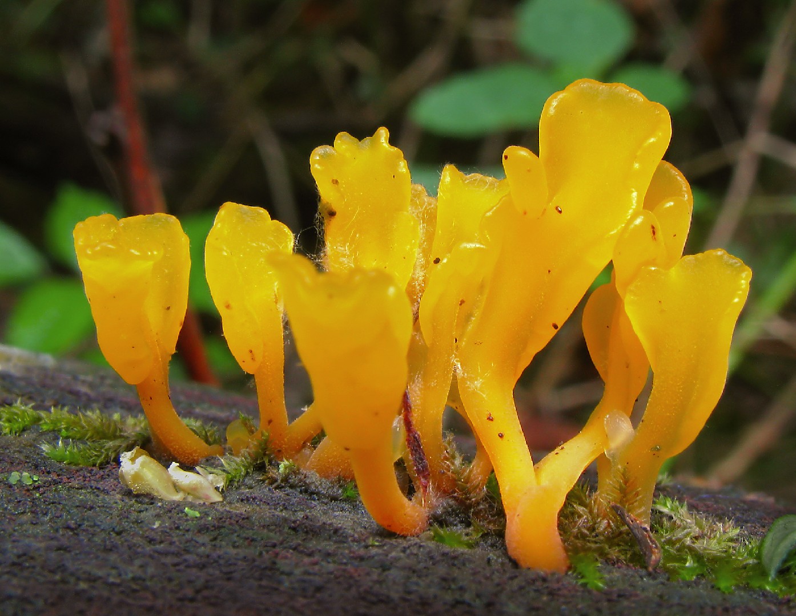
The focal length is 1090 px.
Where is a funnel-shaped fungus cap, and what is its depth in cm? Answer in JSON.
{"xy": [554, 248], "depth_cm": 3.8}
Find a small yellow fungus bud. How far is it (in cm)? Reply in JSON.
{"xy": [355, 373], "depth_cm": 3.3}
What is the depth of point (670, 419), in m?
0.037
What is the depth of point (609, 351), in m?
0.039
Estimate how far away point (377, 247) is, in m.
0.040
